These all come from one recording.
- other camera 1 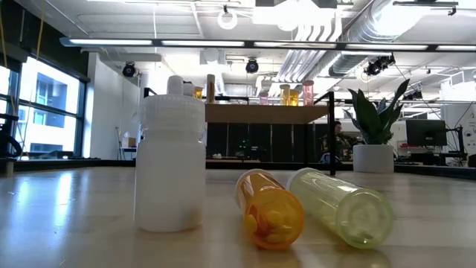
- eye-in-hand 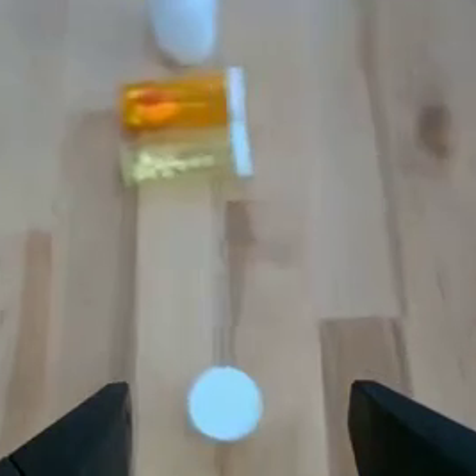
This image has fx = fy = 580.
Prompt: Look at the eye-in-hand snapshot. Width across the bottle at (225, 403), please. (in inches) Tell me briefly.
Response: To fit around the bottle at (225, 403), the fingers should spread 1.0 inches.

